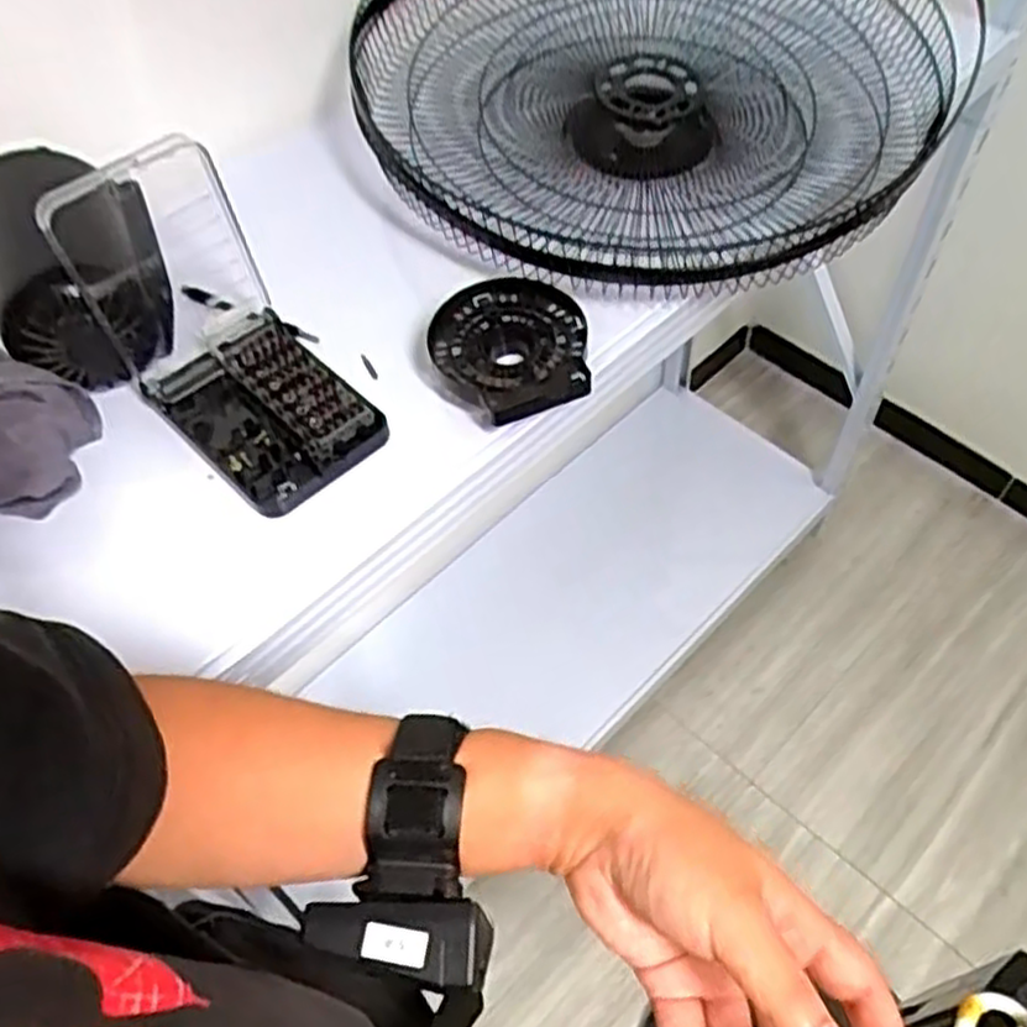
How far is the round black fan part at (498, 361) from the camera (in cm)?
66.9
